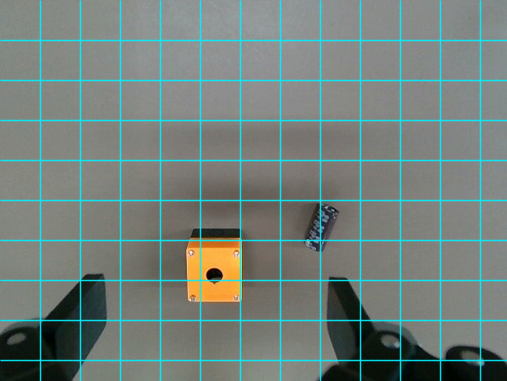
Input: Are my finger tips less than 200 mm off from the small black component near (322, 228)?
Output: no
